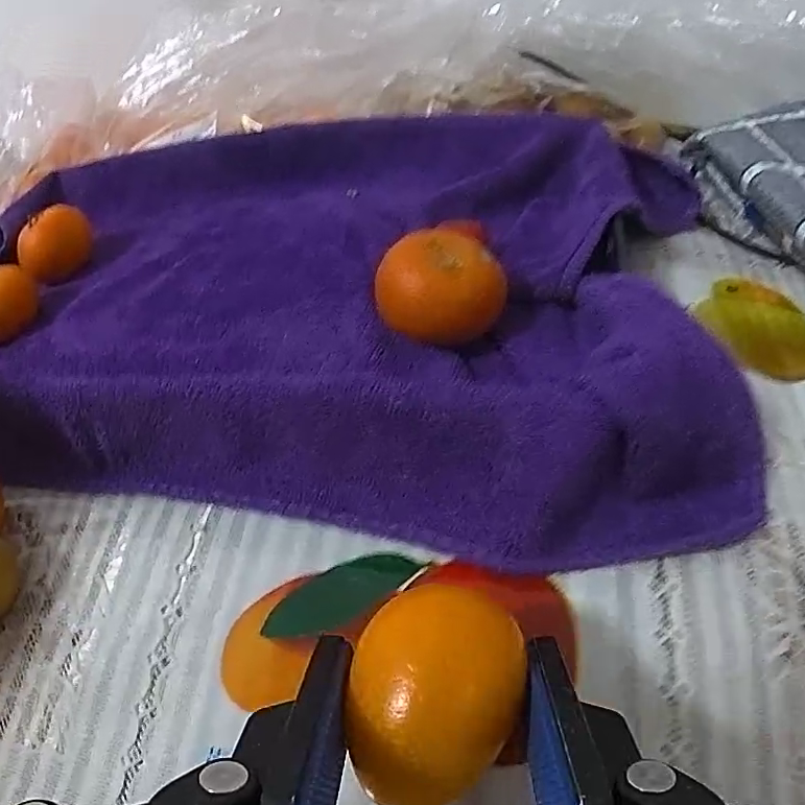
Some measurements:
If the gripper is at the image centre, which way, right or left, must it move in the image to get away from the towel located at [217, 357]?
right
Which way should the camera pan to push the towel located at [217, 357] further from the centre of the view, left or right?
right
